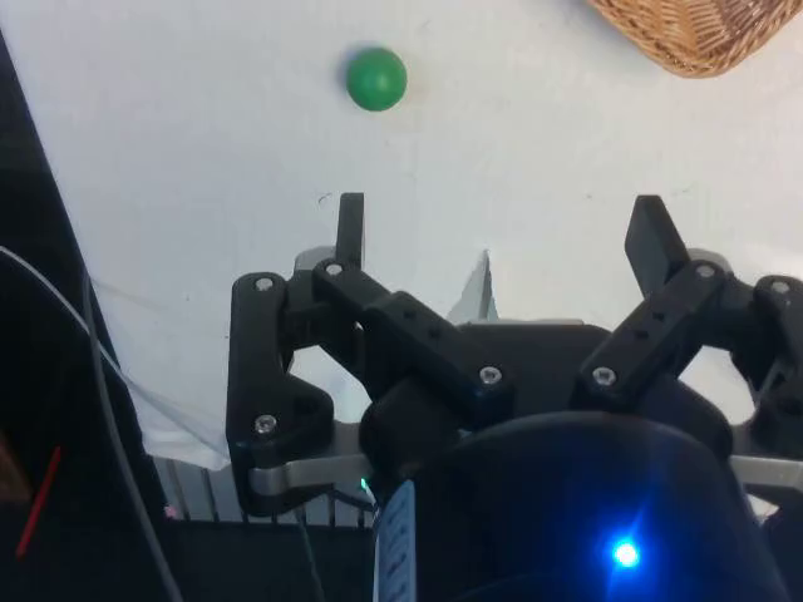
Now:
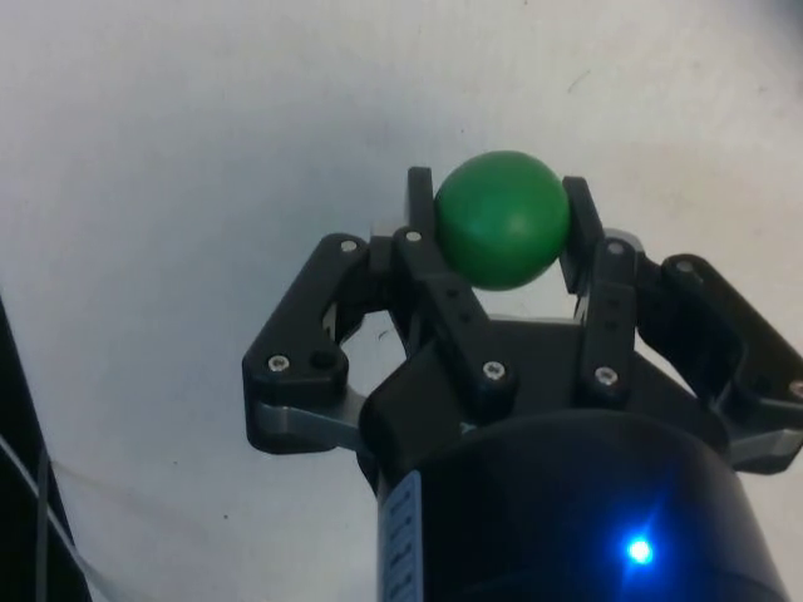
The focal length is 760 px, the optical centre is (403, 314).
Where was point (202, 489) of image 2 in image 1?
[208, 317]
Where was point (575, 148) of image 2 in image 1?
[429, 68]
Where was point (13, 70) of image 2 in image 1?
[58, 35]
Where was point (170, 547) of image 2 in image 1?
[188, 361]
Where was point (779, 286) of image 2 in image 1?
[574, 152]
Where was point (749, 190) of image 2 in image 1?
[543, 90]
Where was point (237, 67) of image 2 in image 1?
[205, 26]
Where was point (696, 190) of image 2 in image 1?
[510, 92]
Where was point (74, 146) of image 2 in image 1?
[102, 82]
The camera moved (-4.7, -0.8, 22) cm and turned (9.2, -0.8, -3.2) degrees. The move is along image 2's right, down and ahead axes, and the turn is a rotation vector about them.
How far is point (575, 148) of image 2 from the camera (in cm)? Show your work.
In image 1: (429, 68)
Lens distortion: small
Without the rotation = (429, 68) rotated by (-9.2, 0.8, 3.2) degrees = (448, 199)
Parallax in x = 448 - 575 = -127 px
Pixels from centre = 448 - 403 = 45 px
Depth = (focal length * move right - pixels from centre * move ahead) / parallax = (760 * (-4.7) - 45 * 22) / (-127) = (-3572 - 990) / (-127) = -4562 / (-127) = 35.9 cm
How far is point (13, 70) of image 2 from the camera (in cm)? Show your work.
In image 1: (58, 35)
Lens distortion: small
Without the rotation = (58, 35) rotated by (-9.2, 0.8, 3.2) degrees = (98, 151)
Parallax in x = 98 - 13 = 85 px
Pixels from centre = 98 - 403 = -305 px
Depth = (focal length * move right - pixels from centre * move ahead) / parallax = (760 * (-4.7) - (-305) * 22) / 85 = (-3572 - (-6710)) / 85 = 3138 / 85 = 36.9 cm
